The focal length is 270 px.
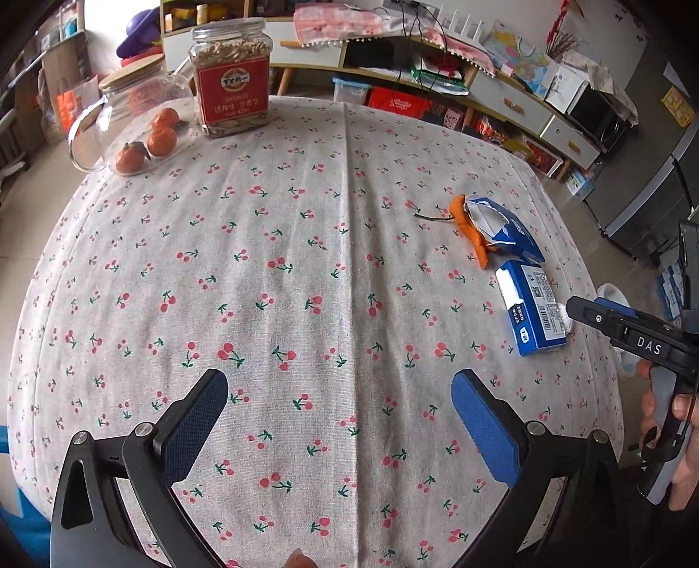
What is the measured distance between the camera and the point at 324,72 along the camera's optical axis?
95.0 centimetres

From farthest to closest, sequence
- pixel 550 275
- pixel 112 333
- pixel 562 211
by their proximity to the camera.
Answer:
pixel 562 211, pixel 550 275, pixel 112 333

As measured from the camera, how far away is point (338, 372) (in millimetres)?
167

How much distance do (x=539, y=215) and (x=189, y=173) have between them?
1.524ft

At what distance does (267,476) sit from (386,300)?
149 mm

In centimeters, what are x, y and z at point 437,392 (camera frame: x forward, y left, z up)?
(17.4, -6.9, -7.0)

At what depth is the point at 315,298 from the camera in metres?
0.19

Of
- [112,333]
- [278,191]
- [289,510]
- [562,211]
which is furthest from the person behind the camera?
[562,211]

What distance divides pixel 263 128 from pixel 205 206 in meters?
0.14

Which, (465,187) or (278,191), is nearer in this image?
(278,191)

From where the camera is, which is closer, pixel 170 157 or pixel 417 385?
pixel 417 385

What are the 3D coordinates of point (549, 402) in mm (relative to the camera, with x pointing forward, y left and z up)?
(182, -197, -102)

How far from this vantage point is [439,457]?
0.15 m

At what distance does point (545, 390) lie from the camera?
187 millimetres

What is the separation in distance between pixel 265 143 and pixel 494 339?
310mm

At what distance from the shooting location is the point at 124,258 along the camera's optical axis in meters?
0.17

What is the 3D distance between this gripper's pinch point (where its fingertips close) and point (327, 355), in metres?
0.04

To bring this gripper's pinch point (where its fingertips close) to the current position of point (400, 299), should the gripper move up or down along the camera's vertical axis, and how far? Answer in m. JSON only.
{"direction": "up", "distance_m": 0.031}

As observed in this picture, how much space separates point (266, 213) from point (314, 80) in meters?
1.24

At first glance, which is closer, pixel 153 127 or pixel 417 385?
pixel 417 385

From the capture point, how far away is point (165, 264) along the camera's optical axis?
0.18 meters

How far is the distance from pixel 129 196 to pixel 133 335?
16.2 centimetres

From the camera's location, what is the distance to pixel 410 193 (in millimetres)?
265

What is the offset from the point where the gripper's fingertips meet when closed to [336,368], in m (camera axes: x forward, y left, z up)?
(0.038, 0.003, -0.012)

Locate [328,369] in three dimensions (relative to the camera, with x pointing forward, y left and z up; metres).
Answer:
(0.167, 0.008, -0.048)

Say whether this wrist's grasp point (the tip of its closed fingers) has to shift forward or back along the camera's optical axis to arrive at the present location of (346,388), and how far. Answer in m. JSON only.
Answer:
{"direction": "forward", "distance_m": 0.033}

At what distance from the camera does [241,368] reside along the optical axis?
6.23 inches
